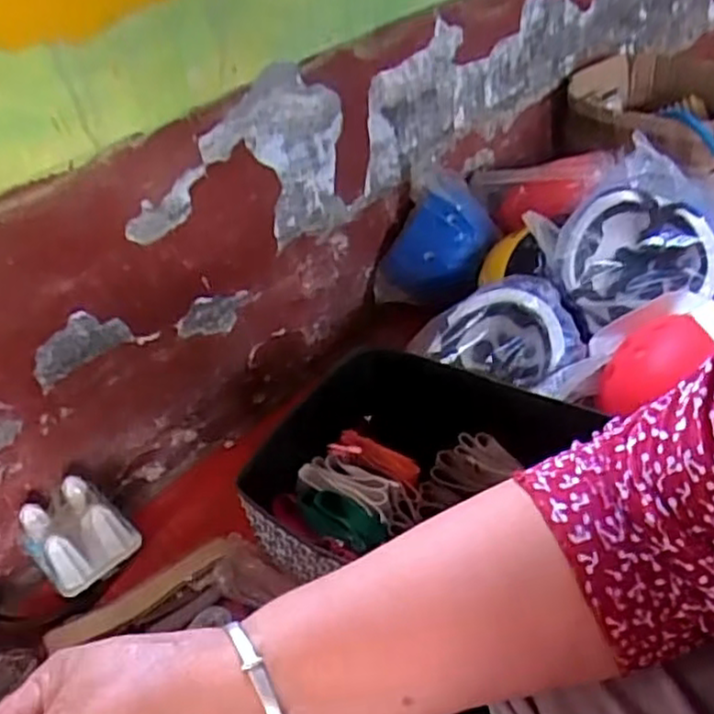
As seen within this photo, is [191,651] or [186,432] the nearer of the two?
[191,651]

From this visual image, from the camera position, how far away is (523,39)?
1.342 meters

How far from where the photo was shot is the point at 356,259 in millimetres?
1294

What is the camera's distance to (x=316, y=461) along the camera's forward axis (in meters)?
1.043

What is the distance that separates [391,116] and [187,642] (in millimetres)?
1067

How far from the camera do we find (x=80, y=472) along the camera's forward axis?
3.508 feet

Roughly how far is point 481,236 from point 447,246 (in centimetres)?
7.0

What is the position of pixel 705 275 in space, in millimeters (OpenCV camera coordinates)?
(521, -121, 1074)

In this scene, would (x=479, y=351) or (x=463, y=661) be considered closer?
(x=463, y=661)

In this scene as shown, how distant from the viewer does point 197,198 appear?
1051 mm

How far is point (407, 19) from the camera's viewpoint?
3.778 feet

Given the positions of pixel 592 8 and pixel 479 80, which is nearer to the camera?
pixel 479 80

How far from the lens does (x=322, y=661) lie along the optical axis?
0.938ft

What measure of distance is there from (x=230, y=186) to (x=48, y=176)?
25.2cm

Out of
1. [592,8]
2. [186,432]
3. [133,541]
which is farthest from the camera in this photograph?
[592,8]

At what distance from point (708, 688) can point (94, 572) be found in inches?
33.32

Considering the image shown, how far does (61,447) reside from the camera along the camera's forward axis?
3.404ft

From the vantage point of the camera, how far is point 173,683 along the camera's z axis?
0.273 metres

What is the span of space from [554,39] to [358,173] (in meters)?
0.498

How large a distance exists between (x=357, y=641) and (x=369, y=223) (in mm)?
1050

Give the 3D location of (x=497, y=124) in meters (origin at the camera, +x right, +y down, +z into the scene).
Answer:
(0.267, -0.437, 1.390)

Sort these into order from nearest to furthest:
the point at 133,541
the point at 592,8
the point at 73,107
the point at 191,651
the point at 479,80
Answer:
the point at 191,651 → the point at 73,107 → the point at 133,541 → the point at 479,80 → the point at 592,8

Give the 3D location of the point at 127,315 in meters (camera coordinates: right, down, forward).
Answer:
(-0.317, -0.056, 1.033)
